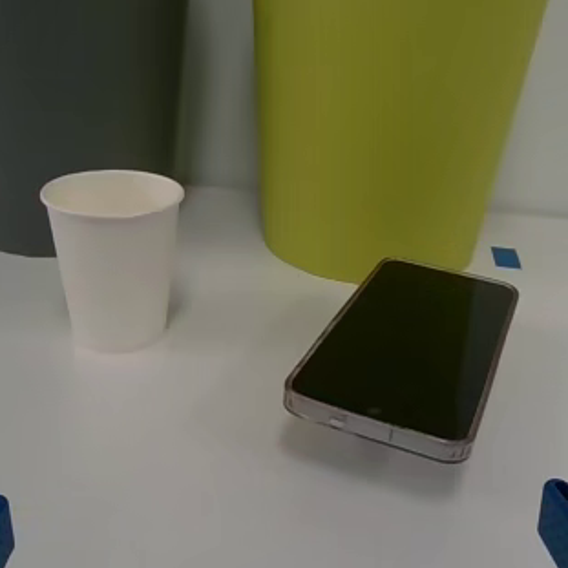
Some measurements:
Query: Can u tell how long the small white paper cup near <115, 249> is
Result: 10.0 cm
